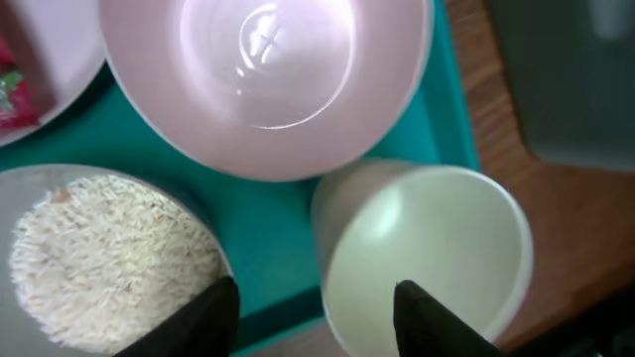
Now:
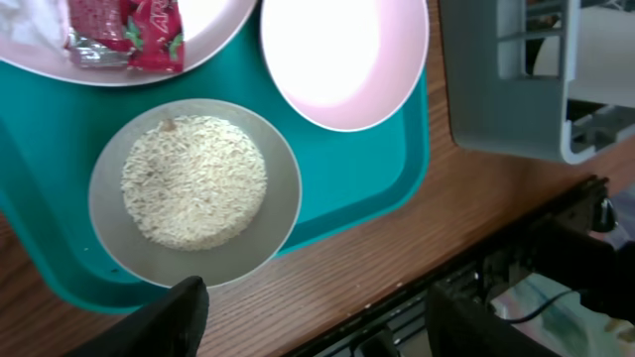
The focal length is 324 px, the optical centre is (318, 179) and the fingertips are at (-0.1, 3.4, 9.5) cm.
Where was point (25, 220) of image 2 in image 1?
out of view
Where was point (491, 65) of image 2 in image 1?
[578, 18]
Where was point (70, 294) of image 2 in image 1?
out of view
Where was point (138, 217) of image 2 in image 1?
[39, 318]
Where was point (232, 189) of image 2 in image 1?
[164, 269]
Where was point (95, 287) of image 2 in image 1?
out of view
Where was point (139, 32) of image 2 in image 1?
out of view
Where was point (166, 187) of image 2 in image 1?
[67, 277]
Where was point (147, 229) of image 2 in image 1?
[54, 332]
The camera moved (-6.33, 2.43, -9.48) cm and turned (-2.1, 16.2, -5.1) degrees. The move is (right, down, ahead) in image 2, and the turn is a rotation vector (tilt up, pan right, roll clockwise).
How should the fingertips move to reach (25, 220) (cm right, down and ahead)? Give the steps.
Same point in image 1: out of view, so can't triangulate
Depth ≈ 18.9 cm
Right of the camera ≈ -17.4 cm
Down from the camera ≈ 2.4 cm
Offset = (right, down, depth) − fingertips = (-17.4, 2.4, 18.9) − (-0.1, 3.4, 9.5) = (-17.3, -1.0, 9.4) cm
Would closing now pinch that exact spot? no
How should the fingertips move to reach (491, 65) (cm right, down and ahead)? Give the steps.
Same point in image 1: (578, 18)
Lens distortion: small
With the camera's turn undone = (578, 18) rotated by (2.1, -16.2, 5.1) degrees = (466, 47)
Parallax in x = 466 − 491 = -25 px
Pixels from centre = 466 − 318 = 148 px
Depth = (focal length × move right − pixels from centre × move ahead) ÷ parallax = (324 × (-6.33) − 148 × (-9.48)) ÷ (-25) = (-2050.92 − (-1403.04)) ÷ (-25) = -647.88 ÷ (-25) = 25.9 cm
Right of the camera ≈ 14.0 cm
Down from the camera ≈ -9.3 cm
Offset = (right, down, depth) − fingertips = (14.0, -9.3, 25.9) − (-0.1, 3.4, 9.5) = (14.1, -12.7, 16.4) cm
Would closing now pinch that exact spot? no
